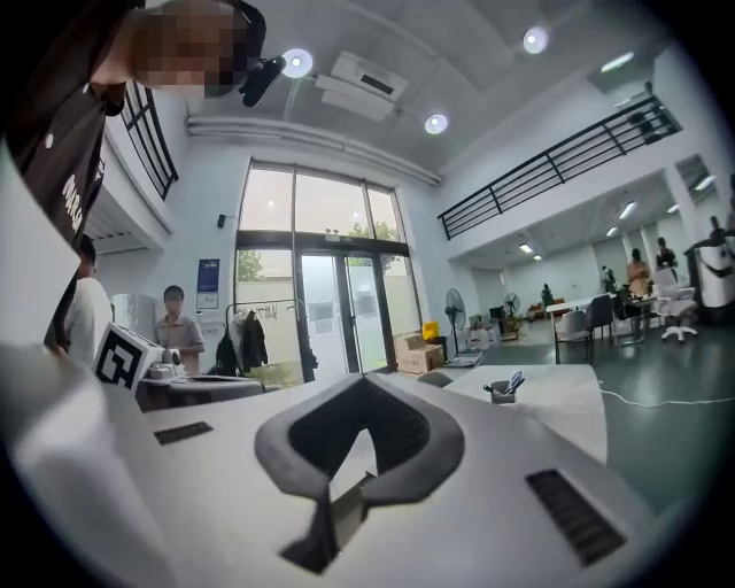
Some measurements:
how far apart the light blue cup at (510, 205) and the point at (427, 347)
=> This image doesn't seem to have a light blue cup in it.
Checking: how far is the point at (488, 233) from my camera right now?
=> I'd say 3.3 m.
